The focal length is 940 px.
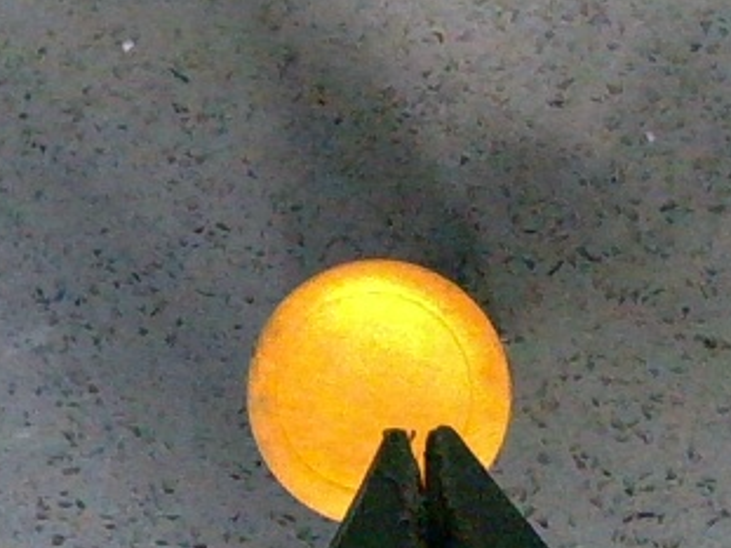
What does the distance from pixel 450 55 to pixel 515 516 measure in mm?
152

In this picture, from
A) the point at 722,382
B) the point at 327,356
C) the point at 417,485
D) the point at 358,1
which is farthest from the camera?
the point at 358,1

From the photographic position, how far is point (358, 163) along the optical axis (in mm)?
217

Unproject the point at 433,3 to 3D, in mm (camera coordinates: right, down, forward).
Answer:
(16, -64, 221)

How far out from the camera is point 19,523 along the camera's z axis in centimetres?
21.6

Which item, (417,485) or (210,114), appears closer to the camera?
(417,485)

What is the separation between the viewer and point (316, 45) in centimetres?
22.3

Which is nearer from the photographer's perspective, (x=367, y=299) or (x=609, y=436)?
(x=367, y=299)

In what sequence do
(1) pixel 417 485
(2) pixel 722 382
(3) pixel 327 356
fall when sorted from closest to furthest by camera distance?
1. (1) pixel 417 485
2. (3) pixel 327 356
3. (2) pixel 722 382

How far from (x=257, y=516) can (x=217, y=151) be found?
0.278ft

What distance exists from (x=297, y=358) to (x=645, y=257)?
100 millimetres

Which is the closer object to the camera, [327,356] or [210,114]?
[327,356]

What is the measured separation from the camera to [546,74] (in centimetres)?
21.4

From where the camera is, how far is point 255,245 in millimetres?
218

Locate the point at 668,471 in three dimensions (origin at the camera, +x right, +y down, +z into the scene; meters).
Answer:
(0.063, 0.041, 0.197)

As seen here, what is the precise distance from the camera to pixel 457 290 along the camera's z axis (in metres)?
0.14

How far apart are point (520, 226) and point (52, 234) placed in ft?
0.37

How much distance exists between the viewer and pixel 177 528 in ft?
0.69

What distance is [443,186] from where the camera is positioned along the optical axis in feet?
0.70

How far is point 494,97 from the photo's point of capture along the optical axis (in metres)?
0.21

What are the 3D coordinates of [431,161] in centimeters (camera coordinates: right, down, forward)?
(1.5, -2.6, 21.5)

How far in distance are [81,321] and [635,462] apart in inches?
5.09

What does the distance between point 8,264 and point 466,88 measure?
118 millimetres
